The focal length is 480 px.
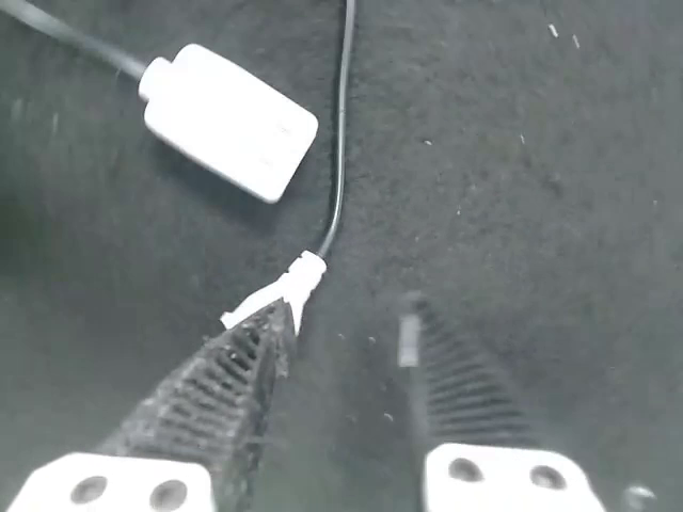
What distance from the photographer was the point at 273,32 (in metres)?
0.170

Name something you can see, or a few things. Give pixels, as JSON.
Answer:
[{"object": "small white plug", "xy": [280, 296]}, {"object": "thin black cable", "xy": [343, 127]}]

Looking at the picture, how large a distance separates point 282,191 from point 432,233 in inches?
2.33

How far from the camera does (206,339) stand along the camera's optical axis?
172 mm

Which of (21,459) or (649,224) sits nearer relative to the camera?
(21,459)

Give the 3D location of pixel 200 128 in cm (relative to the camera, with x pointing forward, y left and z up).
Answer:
(15.3, 4.2, 3.8)

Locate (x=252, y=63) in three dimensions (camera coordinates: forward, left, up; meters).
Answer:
(0.169, 0.029, 0.065)

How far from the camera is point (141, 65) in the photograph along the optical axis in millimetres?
165

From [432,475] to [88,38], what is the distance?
0.551 feet

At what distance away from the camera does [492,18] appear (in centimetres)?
17.9

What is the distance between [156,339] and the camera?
0.170 m

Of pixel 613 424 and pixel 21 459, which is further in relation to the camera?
pixel 613 424

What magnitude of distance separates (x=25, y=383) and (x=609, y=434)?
8.54 inches

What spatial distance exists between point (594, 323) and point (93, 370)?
0.186 m

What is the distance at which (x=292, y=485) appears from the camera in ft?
0.584

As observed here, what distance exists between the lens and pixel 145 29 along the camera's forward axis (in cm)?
16.5

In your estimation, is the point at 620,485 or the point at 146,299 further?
the point at 620,485

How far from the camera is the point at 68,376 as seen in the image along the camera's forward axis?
167 mm
